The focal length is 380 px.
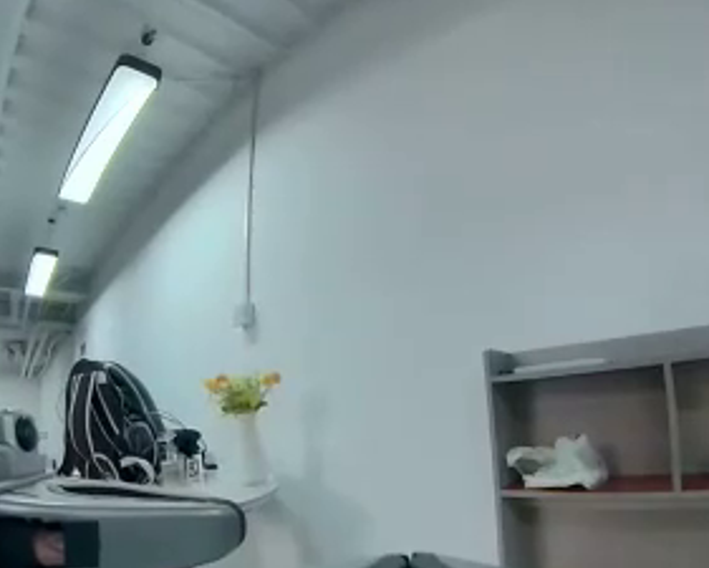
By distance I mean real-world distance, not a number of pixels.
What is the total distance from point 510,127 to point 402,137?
0.341 m

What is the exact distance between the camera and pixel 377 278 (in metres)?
1.085

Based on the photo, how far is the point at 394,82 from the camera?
3.984ft

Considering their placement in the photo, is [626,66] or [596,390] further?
[626,66]

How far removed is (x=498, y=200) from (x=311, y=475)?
970 millimetres

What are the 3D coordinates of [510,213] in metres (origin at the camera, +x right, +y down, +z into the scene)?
(0.353, -0.173, 0.843)

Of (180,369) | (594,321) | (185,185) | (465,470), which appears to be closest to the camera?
(594,321)

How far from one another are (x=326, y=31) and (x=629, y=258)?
5.099 feet

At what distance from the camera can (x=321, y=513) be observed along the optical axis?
3.447 feet

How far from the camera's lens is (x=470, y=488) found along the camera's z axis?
756 millimetres

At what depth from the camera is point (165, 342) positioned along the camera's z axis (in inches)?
83.15

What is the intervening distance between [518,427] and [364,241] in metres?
0.688

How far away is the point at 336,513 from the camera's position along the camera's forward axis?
1.010 metres

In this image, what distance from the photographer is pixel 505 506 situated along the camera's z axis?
0.586 meters

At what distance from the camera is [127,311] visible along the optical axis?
2776mm

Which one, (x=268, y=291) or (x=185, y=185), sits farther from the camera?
(x=185, y=185)

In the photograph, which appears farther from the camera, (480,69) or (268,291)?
(268,291)

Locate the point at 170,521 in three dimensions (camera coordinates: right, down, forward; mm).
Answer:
(-80, 92, 132)

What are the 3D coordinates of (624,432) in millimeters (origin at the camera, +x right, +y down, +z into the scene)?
(502, 261, 561)

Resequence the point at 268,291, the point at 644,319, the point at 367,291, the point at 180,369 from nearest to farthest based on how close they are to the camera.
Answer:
1. the point at 644,319
2. the point at 367,291
3. the point at 268,291
4. the point at 180,369

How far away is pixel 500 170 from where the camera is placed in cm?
88.4

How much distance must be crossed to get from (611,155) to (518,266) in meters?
0.317

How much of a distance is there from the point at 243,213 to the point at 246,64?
838mm
